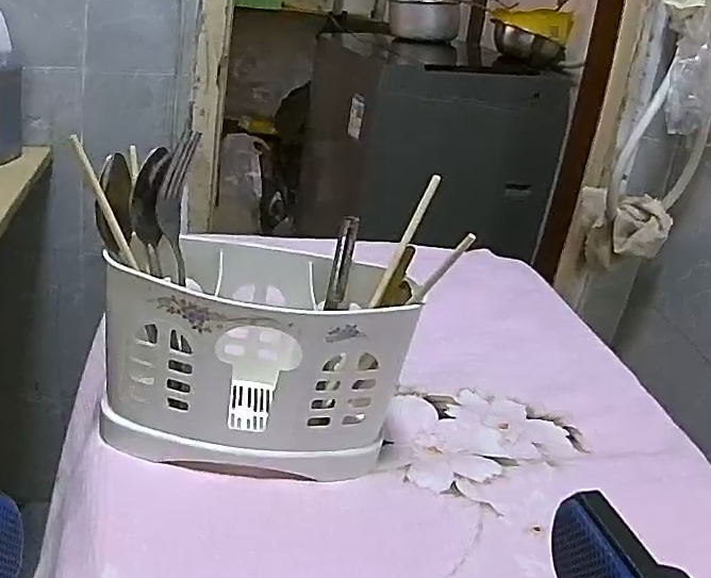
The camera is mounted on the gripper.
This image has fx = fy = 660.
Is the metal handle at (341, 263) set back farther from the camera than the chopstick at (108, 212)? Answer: Yes
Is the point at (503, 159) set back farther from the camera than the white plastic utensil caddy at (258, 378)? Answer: Yes
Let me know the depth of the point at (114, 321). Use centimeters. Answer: 35.8 centimeters or so.
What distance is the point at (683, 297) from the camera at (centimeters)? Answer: I'd estimate 107.8 centimeters.
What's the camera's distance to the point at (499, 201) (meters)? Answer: Somewhere near 1.542 meters.
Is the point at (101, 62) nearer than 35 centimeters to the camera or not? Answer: No
